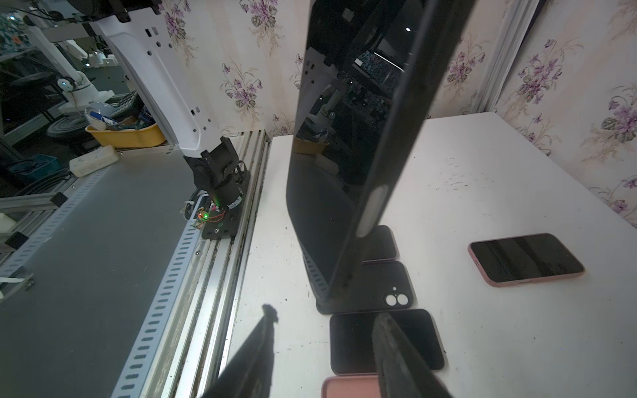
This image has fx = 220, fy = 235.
How far would the fingers have to move in a straight line to touch the pink-cased phone at <525, 259>, in cm? A rough figure will do.
43
